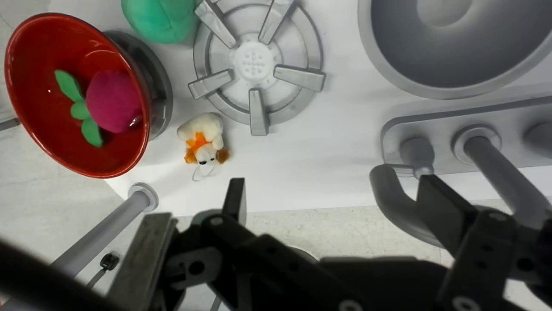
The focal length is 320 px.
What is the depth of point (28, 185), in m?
1.164
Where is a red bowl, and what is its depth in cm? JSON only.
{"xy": [38, 95], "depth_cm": 33.9}
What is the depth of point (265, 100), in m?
0.327
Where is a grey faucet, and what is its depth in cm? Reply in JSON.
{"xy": [495, 168], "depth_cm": 22.9}
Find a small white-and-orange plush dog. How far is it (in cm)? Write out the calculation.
Pixel: (202, 138)
Endpoints: (197, 116), (207, 162)
Apparent size = sqrt((207 - 197)**2 + (162 - 116)**2) = 47 px
Physical size ~ 5.1 cm
Depth = focal length * physical size / apparent size = 320 * 5.1 / 47 = 34.7 cm
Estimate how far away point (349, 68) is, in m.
0.298
